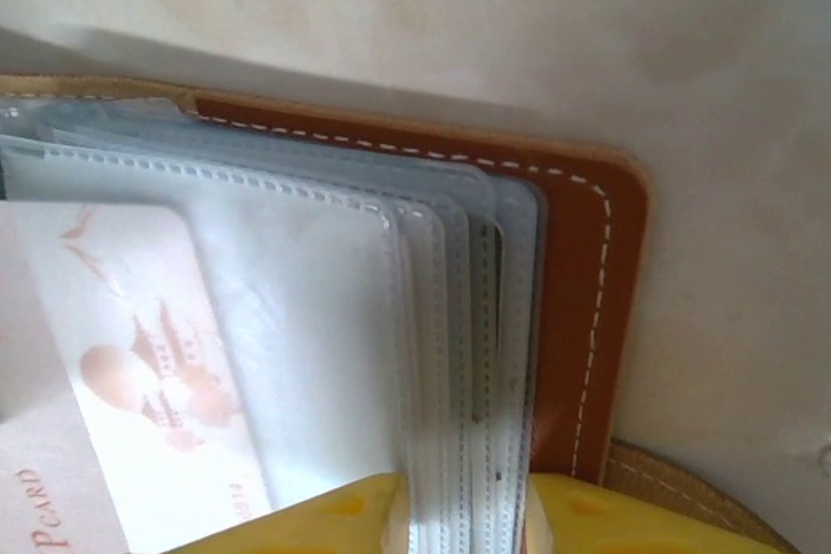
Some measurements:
how much to nudge the hand left or right for the card located at <119, 453> -> 5.8 centimeters to the left
Approach-axis distance from fingertips to the card located at <119, 453>, please. -> Roughly 1.2 centimeters
